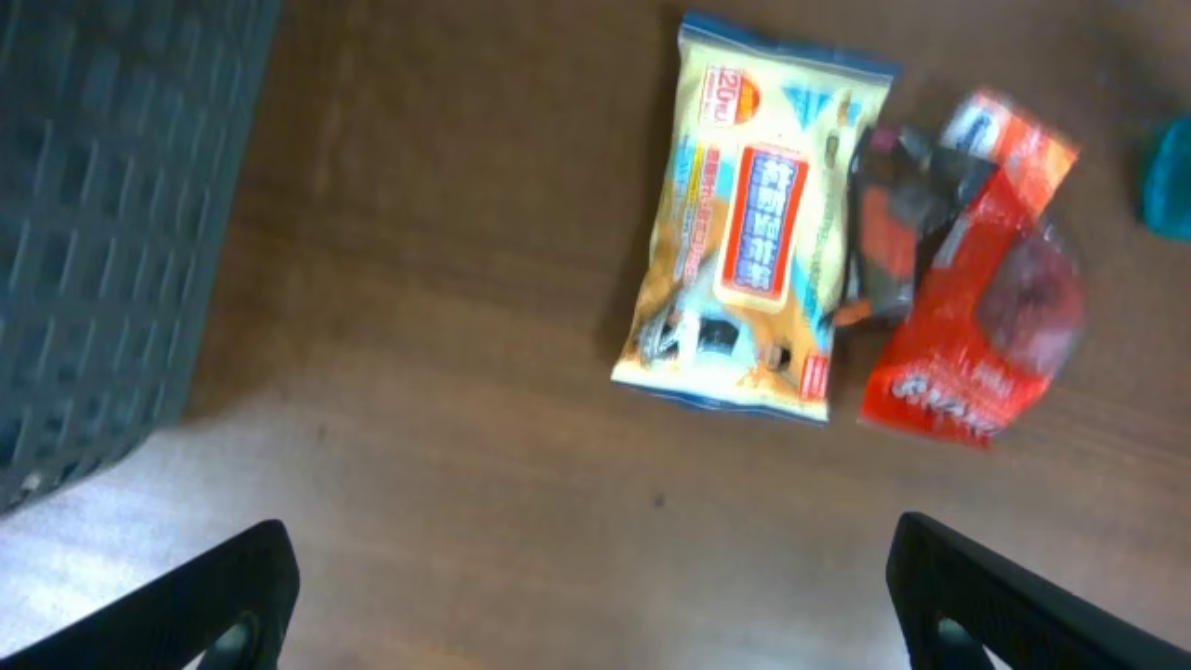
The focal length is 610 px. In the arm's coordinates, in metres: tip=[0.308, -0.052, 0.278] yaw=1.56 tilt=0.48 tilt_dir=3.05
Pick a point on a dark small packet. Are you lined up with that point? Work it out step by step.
Dark small packet: at (916, 185)
Going straight down, the gripper lands at: (578, 400)
Error right in the picture ≈ 0.202 m
Error up in the picture ≈ 0.132 m
Picture right, in the arm's axes = (cos(yaw), sin(yaw)) = (cos(1.56), sin(1.56)) = (0.011, 1.000)
Picture up, in the arm's axes = (-sin(yaw), cos(yaw)) = (-1.000, 0.011)
Move = error right × picture right + error up × picture up = 0.202 × (0.011, 1.000) + 0.132 × (-1.000, 0.011) = (-0.130, 0.203) m
Target = tip + move = (0.308, -0.052) + (-0.130, 0.203) = (0.178, 0.151) m
Length of the move = √((-0.130)² + 0.203²) = 0.241 m
Lined up (within 0.02 m)? 0.241 ≥ 0.02, so no
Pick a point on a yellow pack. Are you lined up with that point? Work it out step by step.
Yellow pack: at (778, 103)
Going straight down, the gripper lands at: (578, 400)
Error right in the picture ≈ 0.117 m
Error up in the picture ≈ 0.178 m
Picture right, in the arm's axes = (cos(yaw), sin(yaw)) = (cos(1.56), sin(1.56)) = (0.011, 1.000)
Picture up, in the arm's axes = (-sin(yaw), cos(yaw)) = (-1.000, 0.011)
Move = error right × picture right + error up × picture up = 0.117 × (0.011, 1.000) + 0.178 × (-1.000, 0.011) = (-0.177, 0.119) m
Target = tip + move = (0.308, -0.052) + (-0.177, 0.119) = (0.131, 0.067) m
Length of the move = √((-0.177)² + 0.119²) = 0.213 m
Lined up (within 0.02 m)? 0.213 ≥ 0.02, so no
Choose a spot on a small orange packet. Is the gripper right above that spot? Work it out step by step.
Small orange packet: at (994, 131)
Going straight down, the gripper lands at: (578, 400)
Error right in the picture ≈ 0.251 m
Error up in the picture ≈ 0.166 m
Picture right, in the arm's axes = (cos(yaw), sin(yaw)) = (cos(1.56), sin(1.56)) = (0.011, 1.000)
Picture up, in the arm's axes = (-sin(yaw), cos(yaw)) = (-1.000, 0.011)
Move = error right × picture right + error up × picture up = 0.251 × (0.011, 1.000) + 0.166 × (-1.000, 0.011) = (-0.163, 0.253) m
Target = tip + move = (0.308, -0.052) + (-0.163, 0.253) = (0.145, 0.201) m
Length of the move = √((-0.163)² + 0.253²) = 0.301 m
Lined up (within 0.02 m)? 0.301 ≥ 0.02, so no
